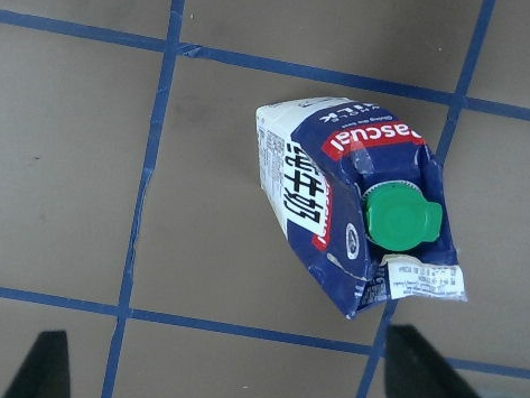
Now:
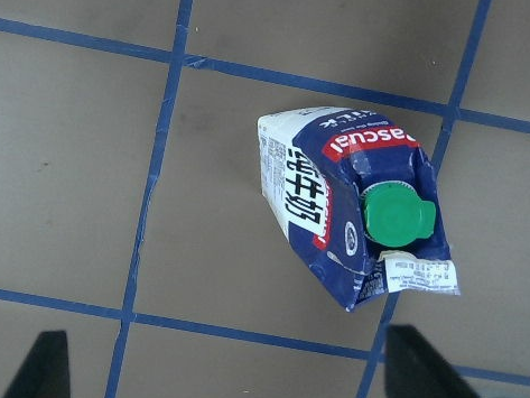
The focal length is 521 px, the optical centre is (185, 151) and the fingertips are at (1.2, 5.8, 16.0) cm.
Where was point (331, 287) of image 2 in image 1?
[331, 291]
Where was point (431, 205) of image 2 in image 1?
[438, 207]
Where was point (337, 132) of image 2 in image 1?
[338, 128]
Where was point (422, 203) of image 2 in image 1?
[428, 204]
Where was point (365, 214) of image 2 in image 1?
[367, 216]
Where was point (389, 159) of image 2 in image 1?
[393, 158]
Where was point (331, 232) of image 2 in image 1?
[331, 233]
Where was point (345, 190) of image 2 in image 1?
[346, 190]
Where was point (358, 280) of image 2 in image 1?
[359, 286]
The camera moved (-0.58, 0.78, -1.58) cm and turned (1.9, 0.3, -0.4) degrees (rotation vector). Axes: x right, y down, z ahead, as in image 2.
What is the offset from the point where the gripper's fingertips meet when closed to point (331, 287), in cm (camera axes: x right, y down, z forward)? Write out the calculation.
Same point in image 1: (331, 291)
Lens distortion: small
With the camera's turn undone = (331, 291) rotated by (-1.9, -0.3, 0.4) degrees = (328, 310)
Disparity in y = 310 − 287 = 23 px
Pixels from centre = 310 − 151 = 159 px
Depth = (focal length × move down − pixels from centre × move ahead) / disparity = (521 × 0.78 − 159 × (-1.58)) / 23 = (406.38 − (-251.22)) / 23 = 657.6 / 23 = 28.6 cm
Right of the camera = (x − centre x) × depth / focal length = (331 − 185) × 28.6 / 521 = 8.0 cm
Down from the camera = (y − centre y) × depth / focal length = (287 − 151) × 28.6 / 521 = 7.5 cm
From the fingertips = (right, down, depth) − fingertips = (8.0, 7.5, 28.6) − (1.2, 5.8, 16.0) = (6.8, 1.7, 12.6) cm
Is that point where the fingertips would close? no
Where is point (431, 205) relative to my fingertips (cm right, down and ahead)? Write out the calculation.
Same point in image 1: (438, 207)
Lens distortion: small
With the camera's turn undone = (438, 207) rotated by (-1.9, -0.3, 0.4) degrees = (435, 226)
Disparity in y = 226 − 205 = 21 px
Pixels from centre = 226 − 151 = 75 px
Depth = (focal length × move down − pixels from centre × move ahead) / disparity = (521 × 0.78 − 75 × (-1.58)) / 21 = (406.38 − (-118.5)) / 21 = 524.88 / 21 = 25.0 cm
Right of the camera = (x − centre x) × depth / focal length = (431 − 185) × 25.0 / 521 = 11.8 cm
Down from the camera = (y − centre y) × depth / focal length = (205 − 151) × 25.0 / 521 = 2.6 cm
From the fingertips = (right, down, depth) − fingertips = (11.8, 2.6, 25.0) − (1.2, 5.8, 16.0) = (10.6, -3.2, 9.0) cm
Is that point where the fingertips would close? no
